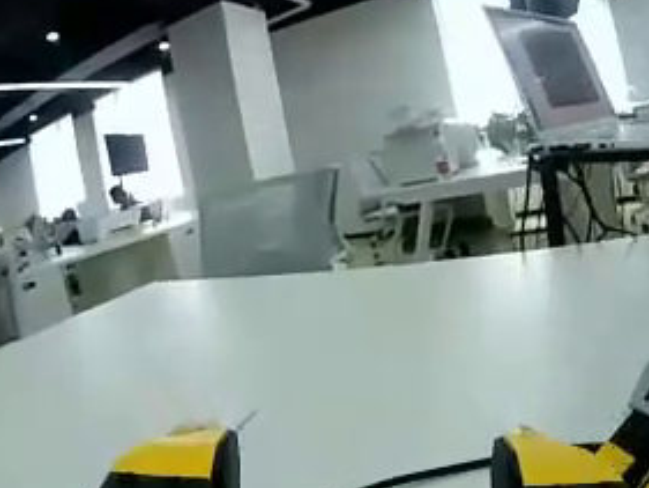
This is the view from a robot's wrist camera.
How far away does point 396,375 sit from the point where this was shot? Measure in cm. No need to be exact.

approximately 42 centimeters

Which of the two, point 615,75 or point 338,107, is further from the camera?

point 338,107

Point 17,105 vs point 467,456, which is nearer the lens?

point 467,456

